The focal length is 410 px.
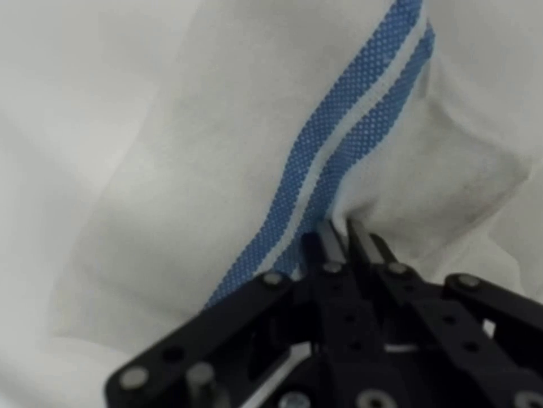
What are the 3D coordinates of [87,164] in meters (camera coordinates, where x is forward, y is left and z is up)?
(0.168, 0.075, 0.016)

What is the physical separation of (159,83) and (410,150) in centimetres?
10.5

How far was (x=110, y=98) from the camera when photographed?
0.537 feet

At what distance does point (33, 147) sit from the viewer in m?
0.165

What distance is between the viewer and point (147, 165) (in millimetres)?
169

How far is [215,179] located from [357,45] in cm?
7.5

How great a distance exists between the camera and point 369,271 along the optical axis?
137 millimetres

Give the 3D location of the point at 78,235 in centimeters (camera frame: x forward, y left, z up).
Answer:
(17.2, 8.1, -1.3)

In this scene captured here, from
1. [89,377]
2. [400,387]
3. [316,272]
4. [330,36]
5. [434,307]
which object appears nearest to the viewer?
[400,387]

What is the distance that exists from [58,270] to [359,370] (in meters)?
0.145

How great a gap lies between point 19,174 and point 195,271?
81 millimetres

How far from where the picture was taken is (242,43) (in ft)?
0.532

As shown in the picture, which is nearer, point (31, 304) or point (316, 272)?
point (316, 272)

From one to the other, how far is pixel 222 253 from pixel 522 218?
0.430ft

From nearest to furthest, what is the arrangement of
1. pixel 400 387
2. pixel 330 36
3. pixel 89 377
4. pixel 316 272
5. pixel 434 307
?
pixel 400 387
pixel 434 307
pixel 316 272
pixel 330 36
pixel 89 377

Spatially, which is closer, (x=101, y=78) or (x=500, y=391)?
(x=500, y=391)

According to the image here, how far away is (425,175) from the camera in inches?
6.78

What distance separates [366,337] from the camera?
0.301 feet

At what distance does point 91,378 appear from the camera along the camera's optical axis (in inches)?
7.27

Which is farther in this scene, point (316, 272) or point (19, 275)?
point (19, 275)

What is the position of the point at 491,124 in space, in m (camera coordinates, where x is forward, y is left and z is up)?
(0.172, -0.090, 0.033)

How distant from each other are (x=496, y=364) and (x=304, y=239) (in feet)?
0.292

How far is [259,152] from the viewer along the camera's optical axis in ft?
0.548
